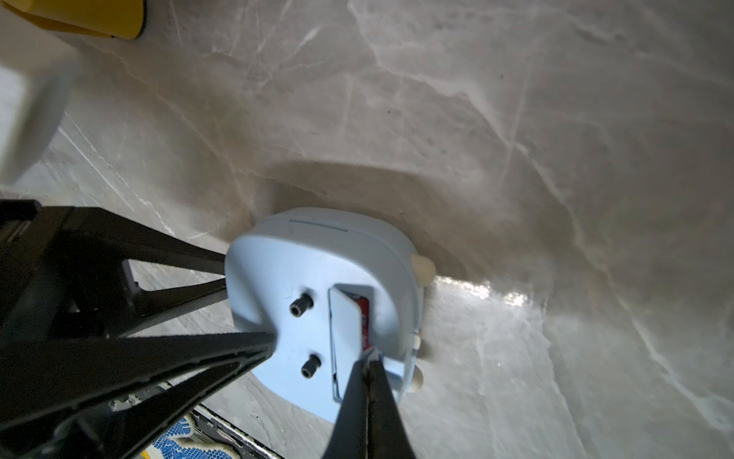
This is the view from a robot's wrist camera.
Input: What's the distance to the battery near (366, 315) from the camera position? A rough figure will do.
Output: about 10 cm
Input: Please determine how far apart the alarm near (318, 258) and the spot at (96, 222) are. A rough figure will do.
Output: about 10 cm
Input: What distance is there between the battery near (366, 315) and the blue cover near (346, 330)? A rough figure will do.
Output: about 1 cm
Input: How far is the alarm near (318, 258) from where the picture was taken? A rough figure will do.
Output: about 10 cm
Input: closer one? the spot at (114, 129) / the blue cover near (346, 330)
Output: the blue cover near (346, 330)
